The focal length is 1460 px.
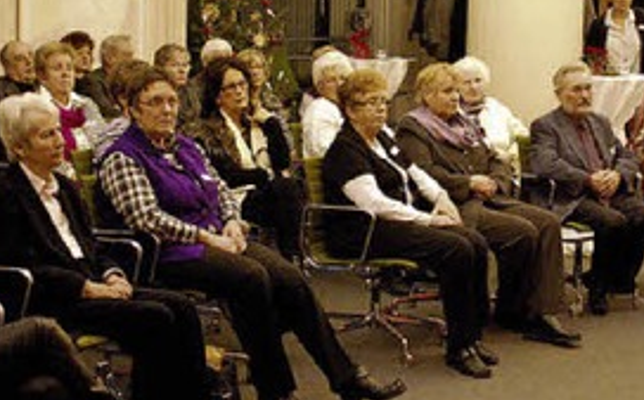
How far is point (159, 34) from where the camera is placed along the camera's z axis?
34.8 ft

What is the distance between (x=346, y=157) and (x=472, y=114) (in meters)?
1.35

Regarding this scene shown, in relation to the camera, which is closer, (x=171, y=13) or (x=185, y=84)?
(x=185, y=84)

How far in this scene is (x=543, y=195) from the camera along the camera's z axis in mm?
7412

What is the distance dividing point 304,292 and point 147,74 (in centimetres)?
103

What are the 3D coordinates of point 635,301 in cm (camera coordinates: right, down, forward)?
(165, 54, 760)

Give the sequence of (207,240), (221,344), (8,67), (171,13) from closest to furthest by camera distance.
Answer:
(207,240), (221,344), (8,67), (171,13)

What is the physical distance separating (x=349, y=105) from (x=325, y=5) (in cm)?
876

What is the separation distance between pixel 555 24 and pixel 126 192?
4.30 m

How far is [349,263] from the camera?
6.39 m

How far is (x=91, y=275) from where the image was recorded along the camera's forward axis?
5107 millimetres

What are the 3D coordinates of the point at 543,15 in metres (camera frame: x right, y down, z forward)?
(1.40, -1.17, 9.11)

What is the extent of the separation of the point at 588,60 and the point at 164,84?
605cm

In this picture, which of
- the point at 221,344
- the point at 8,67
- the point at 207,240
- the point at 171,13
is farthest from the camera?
the point at 171,13

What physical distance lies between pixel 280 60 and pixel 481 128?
5227 millimetres

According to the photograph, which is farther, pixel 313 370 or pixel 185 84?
pixel 185 84

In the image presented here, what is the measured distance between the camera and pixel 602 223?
286 inches

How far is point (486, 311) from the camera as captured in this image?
22.4ft

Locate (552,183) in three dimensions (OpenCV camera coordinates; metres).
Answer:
(1.17, -0.08, 7.34)

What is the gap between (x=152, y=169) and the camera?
18.7 feet

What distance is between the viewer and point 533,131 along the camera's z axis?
7.50 m

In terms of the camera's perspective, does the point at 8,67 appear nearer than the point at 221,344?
No

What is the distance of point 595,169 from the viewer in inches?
294
